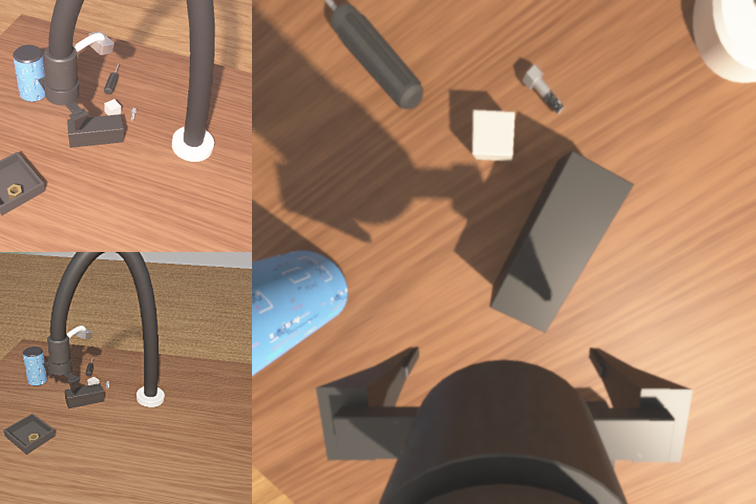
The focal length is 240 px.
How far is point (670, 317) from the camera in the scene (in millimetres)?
222

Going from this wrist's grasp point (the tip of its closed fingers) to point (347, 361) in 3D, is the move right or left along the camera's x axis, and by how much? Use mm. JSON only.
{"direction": "left", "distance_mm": 151}

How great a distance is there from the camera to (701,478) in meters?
0.265

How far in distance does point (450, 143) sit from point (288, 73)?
0.126 metres

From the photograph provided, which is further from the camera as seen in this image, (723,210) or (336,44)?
(723,210)

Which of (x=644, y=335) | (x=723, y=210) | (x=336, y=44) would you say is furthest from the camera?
(x=644, y=335)

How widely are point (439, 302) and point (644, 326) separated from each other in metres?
0.188

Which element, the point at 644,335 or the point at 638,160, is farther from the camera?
the point at 644,335

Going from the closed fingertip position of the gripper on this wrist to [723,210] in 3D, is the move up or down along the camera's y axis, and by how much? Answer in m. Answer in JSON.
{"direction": "up", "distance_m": 0.094}

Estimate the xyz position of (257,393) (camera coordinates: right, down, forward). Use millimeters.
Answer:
(-246, 141, 244)

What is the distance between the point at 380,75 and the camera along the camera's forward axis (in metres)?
0.161

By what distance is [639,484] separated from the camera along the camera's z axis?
0.267 meters

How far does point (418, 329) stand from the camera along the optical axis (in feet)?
0.743

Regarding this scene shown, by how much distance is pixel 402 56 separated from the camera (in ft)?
0.580

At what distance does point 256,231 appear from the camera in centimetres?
20.7

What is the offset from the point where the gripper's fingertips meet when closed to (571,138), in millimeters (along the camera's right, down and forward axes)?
(52, -147, 41)

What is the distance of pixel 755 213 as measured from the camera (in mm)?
200

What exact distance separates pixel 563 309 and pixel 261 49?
0.306 meters

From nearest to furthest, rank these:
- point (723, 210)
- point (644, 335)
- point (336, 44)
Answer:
point (336, 44)
point (723, 210)
point (644, 335)

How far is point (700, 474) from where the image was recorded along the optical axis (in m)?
0.263

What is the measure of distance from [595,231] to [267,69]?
26.4 cm

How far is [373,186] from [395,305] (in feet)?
0.344

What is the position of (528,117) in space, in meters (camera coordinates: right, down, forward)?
(0.018, -0.102, 0.185)

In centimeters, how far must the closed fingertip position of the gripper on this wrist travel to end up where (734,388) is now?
25.4

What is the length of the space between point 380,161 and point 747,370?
0.380 metres

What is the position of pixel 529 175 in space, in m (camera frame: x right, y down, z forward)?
(0.020, -0.061, 0.195)
